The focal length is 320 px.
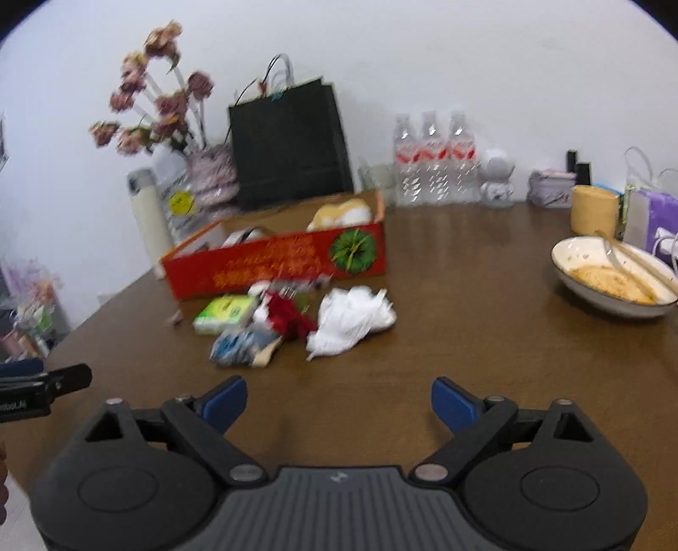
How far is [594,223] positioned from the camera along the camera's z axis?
1.274 feet

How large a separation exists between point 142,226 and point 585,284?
707 millimetres

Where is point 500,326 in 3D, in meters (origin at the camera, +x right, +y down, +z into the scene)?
(0.147, 0.018, 0.263)

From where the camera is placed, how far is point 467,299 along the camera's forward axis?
31.3cm

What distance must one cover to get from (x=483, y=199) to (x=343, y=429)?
651 mm

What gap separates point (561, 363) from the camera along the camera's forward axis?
20.6 cm

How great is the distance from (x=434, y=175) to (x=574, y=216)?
1.085 feet

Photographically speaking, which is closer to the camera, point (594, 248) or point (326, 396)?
point (326, 396)

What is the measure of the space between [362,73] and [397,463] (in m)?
0.760

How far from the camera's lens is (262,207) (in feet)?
2.282

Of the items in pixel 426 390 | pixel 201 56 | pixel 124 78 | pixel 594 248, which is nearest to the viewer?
pixel 426 390

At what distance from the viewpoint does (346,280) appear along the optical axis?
1.307 feet

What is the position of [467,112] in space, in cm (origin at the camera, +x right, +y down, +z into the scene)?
(29.4, -45.1, 58.6)

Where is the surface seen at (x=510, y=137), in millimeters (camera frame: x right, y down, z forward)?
(403, -402, 592)

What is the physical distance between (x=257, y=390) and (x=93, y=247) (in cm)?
129.6

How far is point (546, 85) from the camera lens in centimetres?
49.0

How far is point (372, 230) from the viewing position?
365 millimetres

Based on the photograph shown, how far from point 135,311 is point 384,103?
679 millimetres

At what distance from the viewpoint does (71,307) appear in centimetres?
127.4

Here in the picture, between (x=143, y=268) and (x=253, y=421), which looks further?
(x=143, y=268)

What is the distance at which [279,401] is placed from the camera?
23.4 centimetres

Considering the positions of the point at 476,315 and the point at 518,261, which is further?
the point at 518,261

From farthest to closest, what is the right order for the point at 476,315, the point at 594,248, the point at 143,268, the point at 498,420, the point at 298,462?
the point at 143,268 → the point at 594,248 → the point at 476,315 → the point at 298,462 → the point at 498,420
